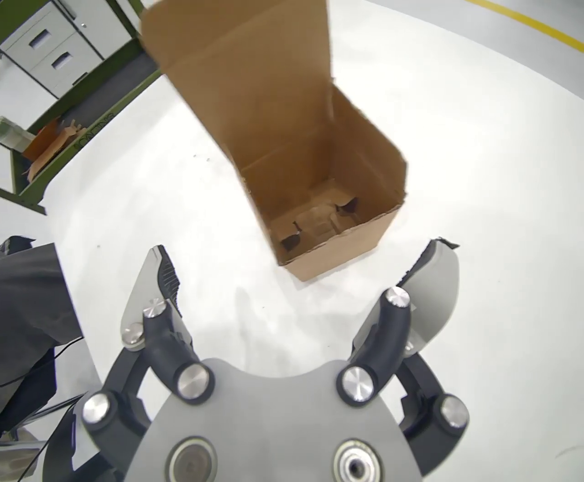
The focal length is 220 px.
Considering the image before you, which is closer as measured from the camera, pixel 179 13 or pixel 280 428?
pixel 280 428

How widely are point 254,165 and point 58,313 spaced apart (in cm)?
46.8

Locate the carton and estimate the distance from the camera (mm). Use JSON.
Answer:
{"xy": [319, 150], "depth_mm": 177}

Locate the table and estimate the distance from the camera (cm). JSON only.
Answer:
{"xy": [478, 181], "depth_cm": 19.5}

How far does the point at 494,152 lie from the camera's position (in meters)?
0.199

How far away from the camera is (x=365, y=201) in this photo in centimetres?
18.0

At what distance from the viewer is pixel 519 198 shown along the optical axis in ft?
0.594

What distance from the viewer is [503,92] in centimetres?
21.4

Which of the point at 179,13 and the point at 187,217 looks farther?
the point at 187,217

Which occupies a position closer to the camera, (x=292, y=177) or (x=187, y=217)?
(x=292, y=177)

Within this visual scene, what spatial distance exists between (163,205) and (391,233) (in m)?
0.264

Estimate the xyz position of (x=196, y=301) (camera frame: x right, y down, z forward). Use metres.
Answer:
(-0.093, 0.074, 0.225)

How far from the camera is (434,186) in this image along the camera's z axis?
0.666 feet

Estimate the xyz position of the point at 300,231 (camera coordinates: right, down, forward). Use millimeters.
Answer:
(14, 1, 214)

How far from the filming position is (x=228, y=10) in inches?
3.22

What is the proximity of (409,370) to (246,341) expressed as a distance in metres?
0.161

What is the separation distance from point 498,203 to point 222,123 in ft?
0.791

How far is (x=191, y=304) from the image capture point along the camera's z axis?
22.5cm

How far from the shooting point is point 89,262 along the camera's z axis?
0.272 meters
